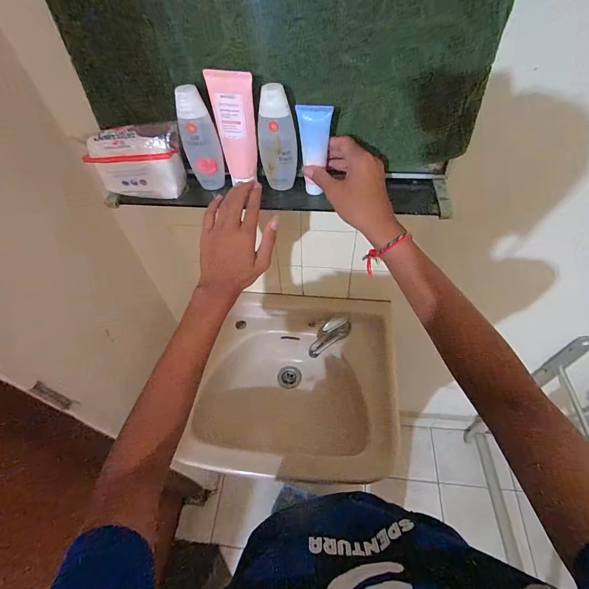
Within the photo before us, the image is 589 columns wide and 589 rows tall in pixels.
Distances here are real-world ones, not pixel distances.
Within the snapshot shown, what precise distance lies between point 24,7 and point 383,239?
581 mm

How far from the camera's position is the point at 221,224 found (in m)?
0.44

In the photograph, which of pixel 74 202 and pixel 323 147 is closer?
pixel 323 147

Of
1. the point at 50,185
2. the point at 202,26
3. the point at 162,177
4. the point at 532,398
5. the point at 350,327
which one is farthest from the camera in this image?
the point at 350,327

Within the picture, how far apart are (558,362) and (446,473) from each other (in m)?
0.72

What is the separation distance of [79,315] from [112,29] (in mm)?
455

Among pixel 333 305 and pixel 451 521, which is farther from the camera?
pixel 451 521

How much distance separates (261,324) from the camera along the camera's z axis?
2.778 ft

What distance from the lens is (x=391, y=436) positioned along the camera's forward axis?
2.212ft

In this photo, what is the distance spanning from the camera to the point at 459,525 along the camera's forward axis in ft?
4.22

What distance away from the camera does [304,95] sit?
42.1 centimetres

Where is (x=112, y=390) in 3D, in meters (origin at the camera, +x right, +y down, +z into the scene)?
(-0.370, 0.196, 0.669)

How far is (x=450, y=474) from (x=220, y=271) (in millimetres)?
1402

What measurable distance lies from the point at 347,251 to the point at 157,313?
0.48 m

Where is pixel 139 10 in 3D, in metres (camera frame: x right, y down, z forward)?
(-0.180, -0.331, 0.383)

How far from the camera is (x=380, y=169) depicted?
39.0cm

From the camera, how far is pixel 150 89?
435 mm

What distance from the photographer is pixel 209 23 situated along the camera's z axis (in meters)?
0.39

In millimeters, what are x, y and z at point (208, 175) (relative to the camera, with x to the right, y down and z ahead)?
(-124, -172, 472)

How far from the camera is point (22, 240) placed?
0.51 m

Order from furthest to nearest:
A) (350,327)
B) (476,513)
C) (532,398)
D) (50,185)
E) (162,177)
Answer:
(476,513)
(350,327)
(50,185)
(162,177)
(532,398)

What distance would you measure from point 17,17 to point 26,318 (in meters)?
0.42

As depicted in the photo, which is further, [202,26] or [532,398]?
[202,26]
